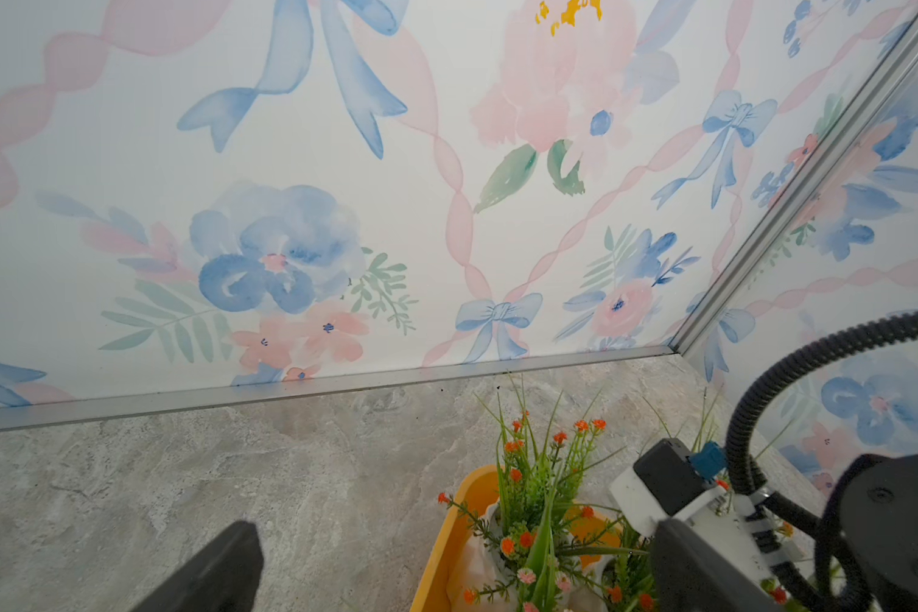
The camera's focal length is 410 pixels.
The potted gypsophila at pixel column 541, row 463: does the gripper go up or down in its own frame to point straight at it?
down

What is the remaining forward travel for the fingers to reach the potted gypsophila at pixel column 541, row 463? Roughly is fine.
about 16 cm

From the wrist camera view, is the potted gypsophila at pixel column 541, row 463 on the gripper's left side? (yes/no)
no

